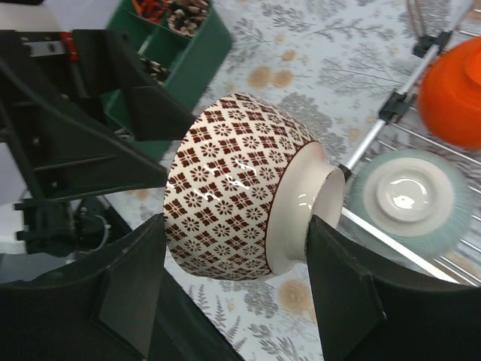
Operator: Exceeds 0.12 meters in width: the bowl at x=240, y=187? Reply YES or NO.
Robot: NO
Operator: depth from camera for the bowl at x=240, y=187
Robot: Around 0.129 meters
